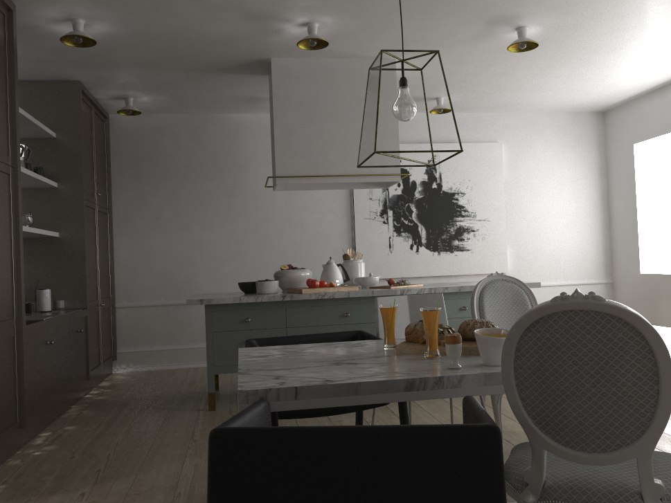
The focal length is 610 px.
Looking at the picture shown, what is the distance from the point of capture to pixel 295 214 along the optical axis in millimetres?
5903

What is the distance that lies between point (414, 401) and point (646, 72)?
337 cm

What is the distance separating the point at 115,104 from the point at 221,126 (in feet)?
3.19

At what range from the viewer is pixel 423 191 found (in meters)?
6.06

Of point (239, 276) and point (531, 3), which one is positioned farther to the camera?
point (239, 276)

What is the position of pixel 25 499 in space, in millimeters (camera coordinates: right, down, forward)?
(-1265, 1011, 2501)

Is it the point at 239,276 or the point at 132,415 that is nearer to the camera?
the point at 132,415

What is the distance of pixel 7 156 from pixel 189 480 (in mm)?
1886

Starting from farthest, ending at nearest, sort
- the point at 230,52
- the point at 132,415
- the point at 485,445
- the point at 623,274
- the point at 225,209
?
the point at 623,274 > the point at 225,209 > the point at 230,52 > the point at 132,415 > the point at 485,445

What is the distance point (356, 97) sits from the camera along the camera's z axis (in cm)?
440

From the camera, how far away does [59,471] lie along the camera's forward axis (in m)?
2.83

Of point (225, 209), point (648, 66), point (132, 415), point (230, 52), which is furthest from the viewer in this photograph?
point (225, 209)

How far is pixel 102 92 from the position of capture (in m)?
4.96

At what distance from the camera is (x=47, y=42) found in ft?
12.6

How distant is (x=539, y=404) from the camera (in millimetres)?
1428

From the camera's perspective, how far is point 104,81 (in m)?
4.68

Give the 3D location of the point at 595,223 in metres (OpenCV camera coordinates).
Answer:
(2.69, -0.29, 6.38)

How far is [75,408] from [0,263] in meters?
1.51

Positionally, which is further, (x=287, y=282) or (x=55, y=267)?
(x=55, y=267)

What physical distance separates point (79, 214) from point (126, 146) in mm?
1282

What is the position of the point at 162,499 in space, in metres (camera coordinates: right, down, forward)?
(-0.69, 0.98, 2.43)

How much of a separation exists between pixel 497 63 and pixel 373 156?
1.24m

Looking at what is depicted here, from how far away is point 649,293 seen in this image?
583 cm
